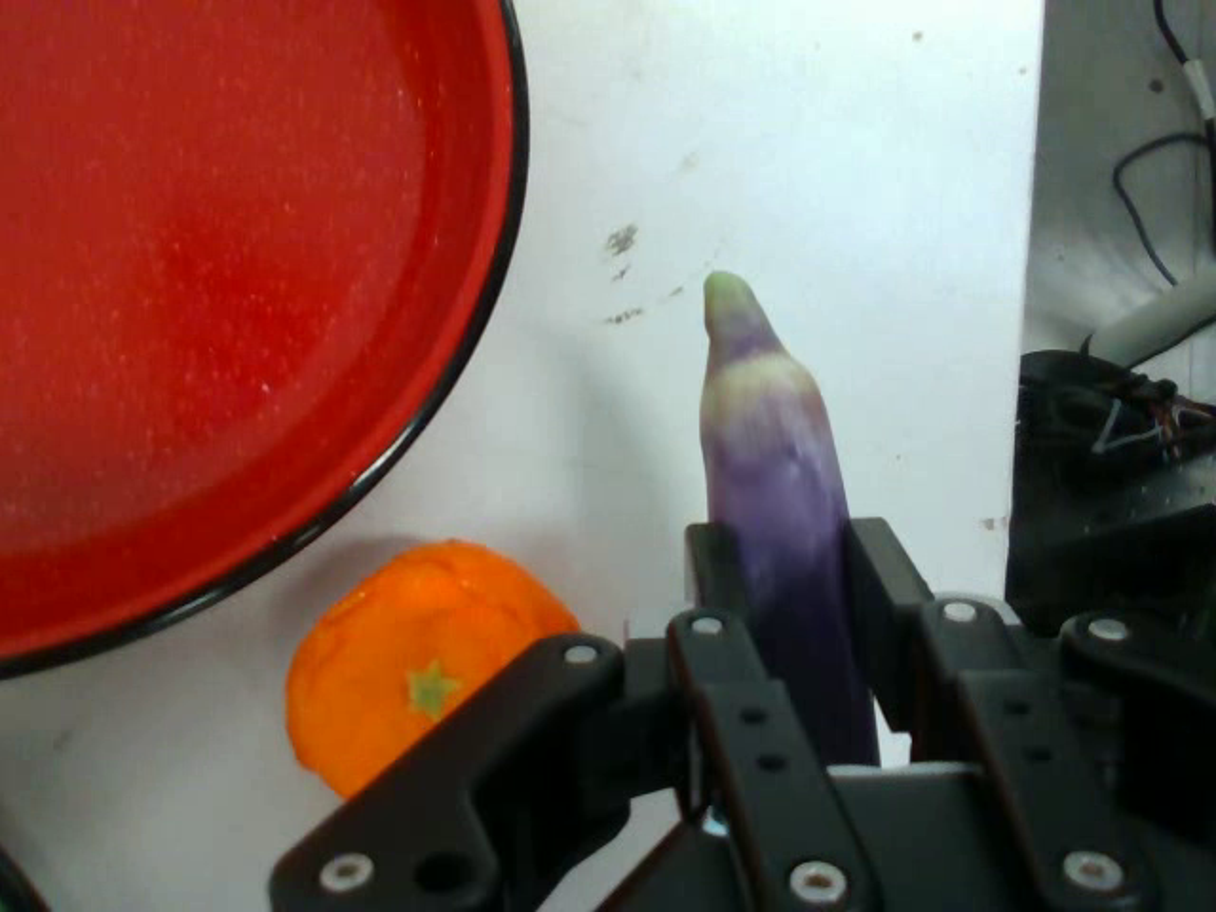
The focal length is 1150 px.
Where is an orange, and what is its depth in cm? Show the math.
Location: (424, 656)
Opposite edges: (290, 738), (521, 567)
Size in pixels = √((521 − 290)² + (738 − 567)²) = 287 px
Real size ≈ 5.3 cm
Depth = focal length × real size ÷ size in pixels = 1150 × 5.3 ÷ 287 = 21.2 cm
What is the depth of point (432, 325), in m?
0.244
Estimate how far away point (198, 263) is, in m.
0.263
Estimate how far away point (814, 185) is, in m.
0.313
